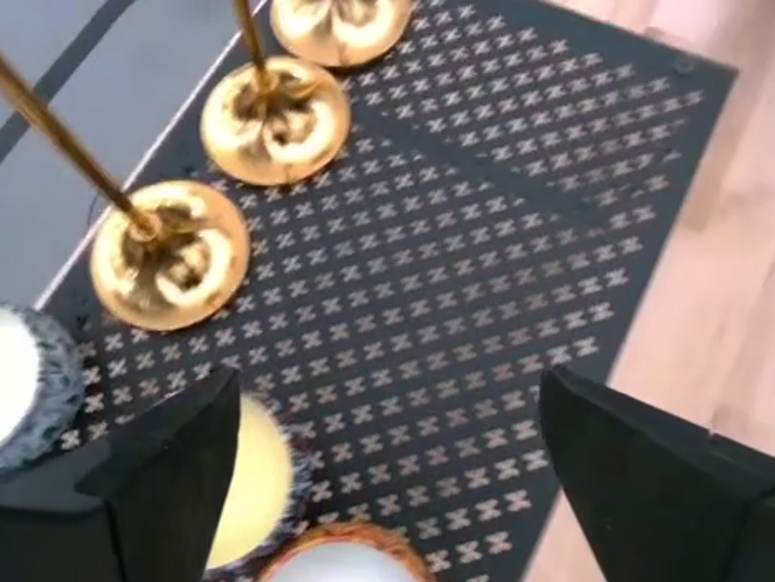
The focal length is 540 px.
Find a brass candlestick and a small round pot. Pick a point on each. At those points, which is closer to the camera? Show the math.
Brass candlestick: at (278, 104), depth ≈ 22.7 cm
Small round pot: at (14, 410), depth ≈ 17.7 cm
Compare the depths: 17.7 < 22.7
Answer: small round pot
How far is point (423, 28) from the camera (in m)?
0.256
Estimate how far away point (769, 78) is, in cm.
39.3
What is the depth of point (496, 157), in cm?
23.4
